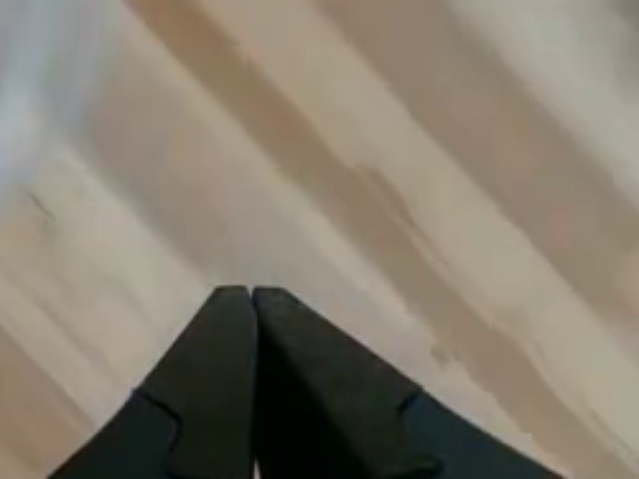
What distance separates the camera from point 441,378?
0.957 ft

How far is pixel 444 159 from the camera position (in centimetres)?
27.7

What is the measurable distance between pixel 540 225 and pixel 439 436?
0.228 meters

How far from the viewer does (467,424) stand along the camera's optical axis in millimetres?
72

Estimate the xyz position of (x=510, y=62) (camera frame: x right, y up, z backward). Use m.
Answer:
(0.060, 0.057, -0.275)

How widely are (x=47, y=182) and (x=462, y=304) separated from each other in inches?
5.62

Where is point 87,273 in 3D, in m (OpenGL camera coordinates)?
(-0.076, -0.011, -0.262)

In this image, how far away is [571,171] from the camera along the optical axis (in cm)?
28.6

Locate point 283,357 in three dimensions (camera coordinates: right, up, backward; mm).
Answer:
(-4, -12, -84)

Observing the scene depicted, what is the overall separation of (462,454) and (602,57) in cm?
24.1

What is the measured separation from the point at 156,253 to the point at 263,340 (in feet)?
0.599

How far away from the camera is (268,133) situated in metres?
0.265

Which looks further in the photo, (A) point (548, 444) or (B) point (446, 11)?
(A) point (548, 444)

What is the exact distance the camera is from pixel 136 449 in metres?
0.063

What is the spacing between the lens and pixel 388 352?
11.28 inches

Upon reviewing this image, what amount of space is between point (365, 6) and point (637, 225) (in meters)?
0.117

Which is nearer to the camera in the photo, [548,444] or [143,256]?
[143,256]

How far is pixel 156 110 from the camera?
0.256 m

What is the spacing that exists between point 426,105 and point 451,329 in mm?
75

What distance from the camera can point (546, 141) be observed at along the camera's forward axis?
11.11 inches
